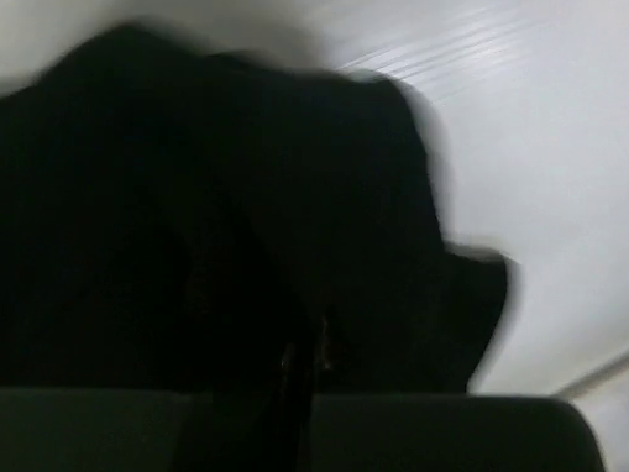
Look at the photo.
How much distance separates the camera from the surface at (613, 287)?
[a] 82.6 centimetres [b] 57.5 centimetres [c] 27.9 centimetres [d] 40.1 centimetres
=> c
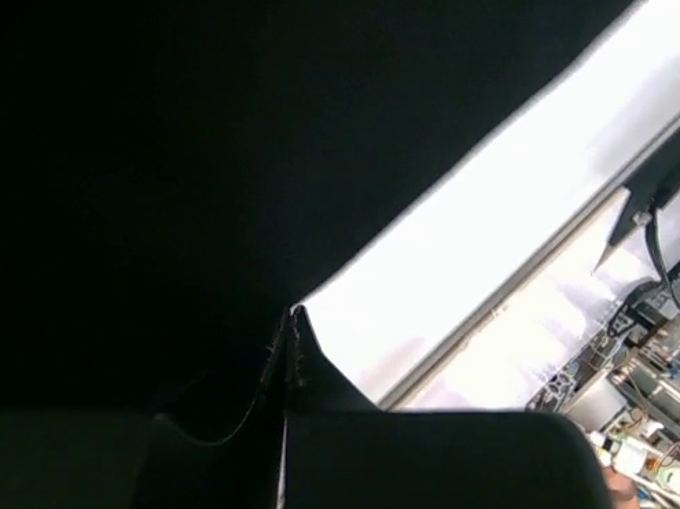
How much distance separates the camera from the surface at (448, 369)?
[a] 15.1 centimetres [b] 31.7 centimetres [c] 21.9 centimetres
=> b
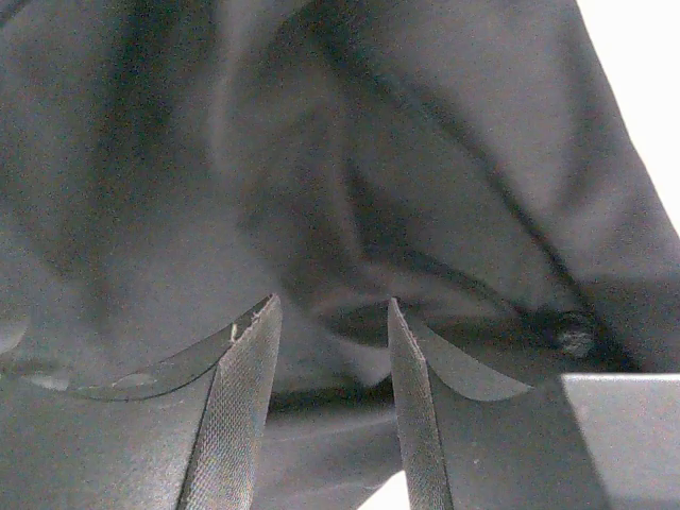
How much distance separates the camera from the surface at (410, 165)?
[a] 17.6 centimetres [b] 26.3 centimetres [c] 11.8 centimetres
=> a
